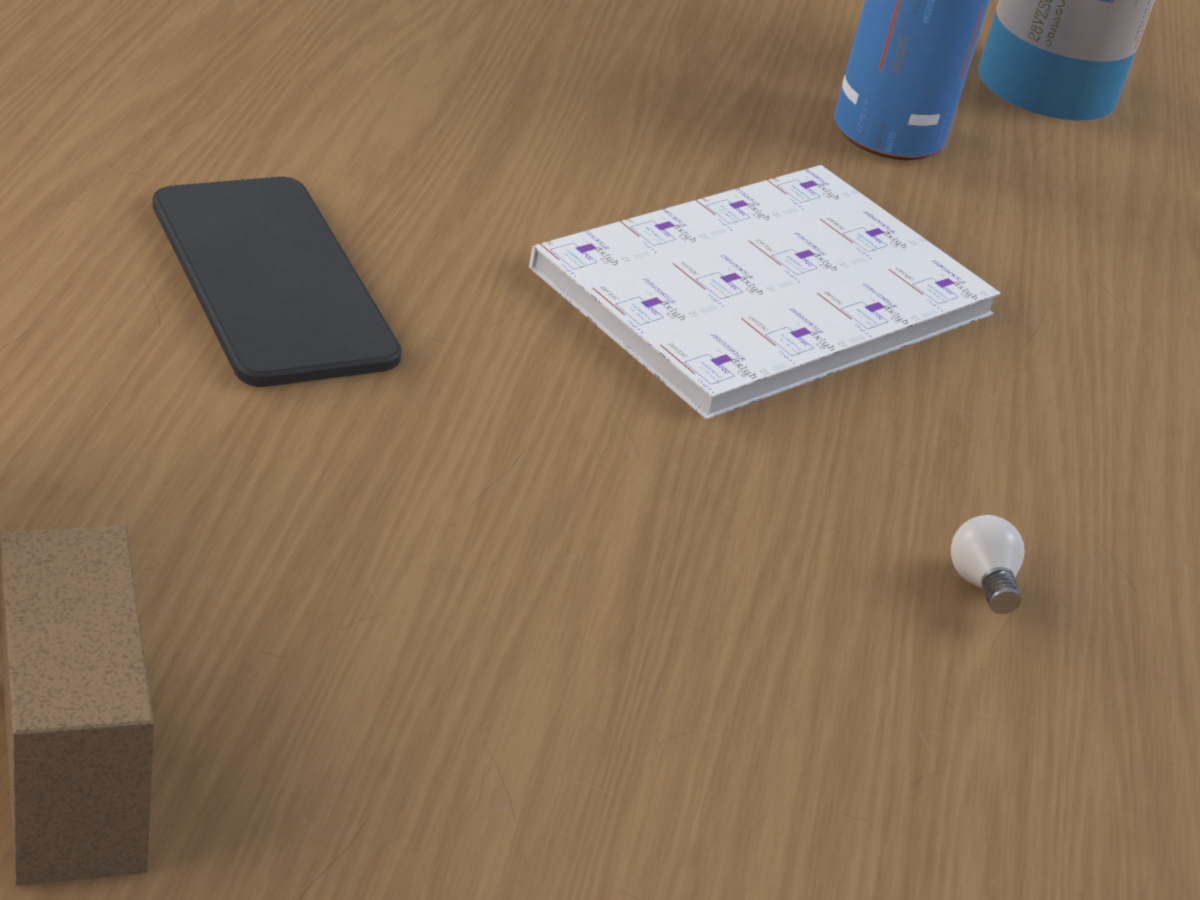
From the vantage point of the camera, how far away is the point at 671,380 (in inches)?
36.13

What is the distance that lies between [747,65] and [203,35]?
0.319 metres

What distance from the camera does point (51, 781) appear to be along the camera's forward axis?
2.013 feet

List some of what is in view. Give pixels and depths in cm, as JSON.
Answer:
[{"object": "phone", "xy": [274, 282], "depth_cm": 91.6}, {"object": "box", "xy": [75, 705], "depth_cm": 60.9}]

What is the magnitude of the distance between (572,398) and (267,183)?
0.204m

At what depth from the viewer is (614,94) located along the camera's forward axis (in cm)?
113.4

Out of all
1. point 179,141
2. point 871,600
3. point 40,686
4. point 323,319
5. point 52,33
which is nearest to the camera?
point 40,686

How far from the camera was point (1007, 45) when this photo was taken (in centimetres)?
120.1

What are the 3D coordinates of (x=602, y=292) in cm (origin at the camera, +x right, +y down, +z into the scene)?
(0.1, -7.5, 94.6)

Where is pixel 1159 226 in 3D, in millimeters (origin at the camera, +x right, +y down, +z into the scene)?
(314, -125, 1119)

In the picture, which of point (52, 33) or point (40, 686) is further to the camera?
point (52, 33)

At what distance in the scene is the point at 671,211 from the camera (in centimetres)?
101.6

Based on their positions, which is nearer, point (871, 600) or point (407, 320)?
point (871, 600)

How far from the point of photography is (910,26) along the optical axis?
42.42 inches

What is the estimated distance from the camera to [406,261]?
3.161ft

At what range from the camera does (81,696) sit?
612mm

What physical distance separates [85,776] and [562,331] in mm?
385

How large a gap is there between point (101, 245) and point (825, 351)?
0.342 metres
